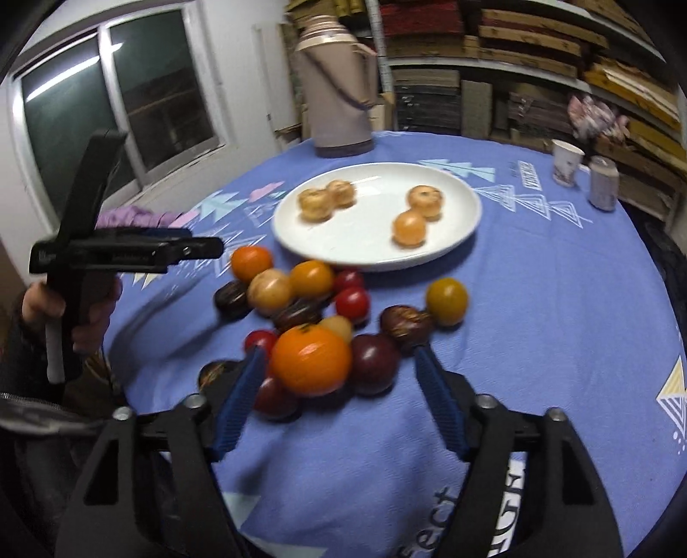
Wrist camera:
(1) Which has the larger depth value, point (372, 158) or point (220, 265)?
Solution: point (372, 158)
(2) Is the gap between the camera and point (459, 124) smaller than 300 centimeters?
Solution: Yes.
(3) If I'm looking through this camera, how far away is point (294, 116) (cm)? Number only.
Solution: 155.3
